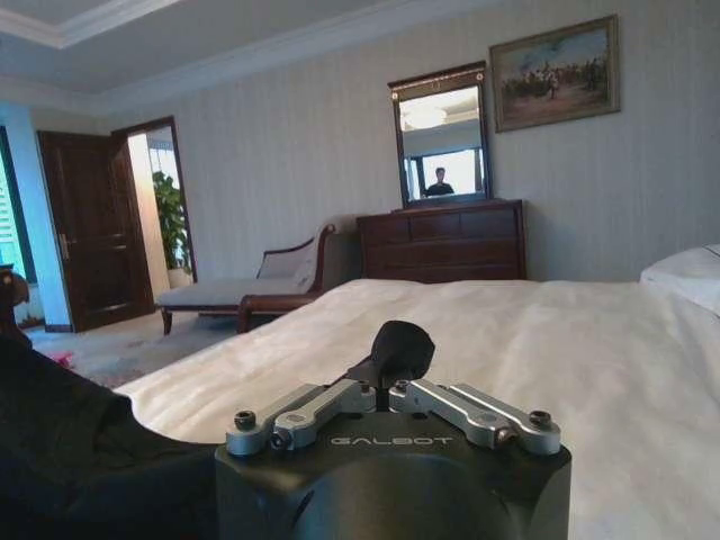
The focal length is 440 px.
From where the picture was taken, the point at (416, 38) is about 3315 mm away.
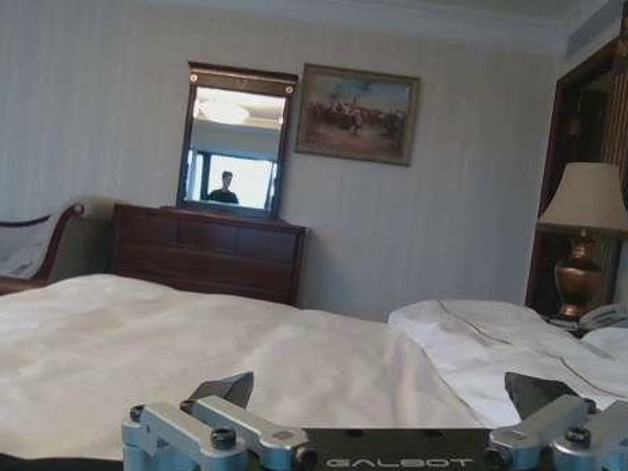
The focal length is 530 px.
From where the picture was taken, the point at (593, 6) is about 3084 mm away.
